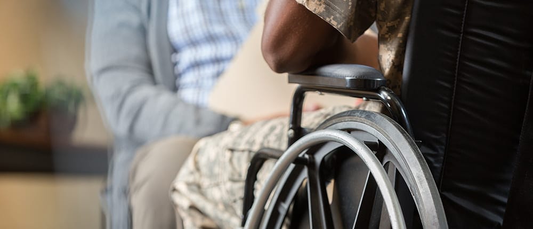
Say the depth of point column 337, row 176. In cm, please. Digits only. 144.9
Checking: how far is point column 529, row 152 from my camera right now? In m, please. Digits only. 1.227
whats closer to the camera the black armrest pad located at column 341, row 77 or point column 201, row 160 black armrest pad located at column 341, row 77
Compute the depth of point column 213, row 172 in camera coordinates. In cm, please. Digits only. 183.8
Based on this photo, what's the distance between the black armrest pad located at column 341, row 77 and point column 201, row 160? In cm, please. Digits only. 66.2
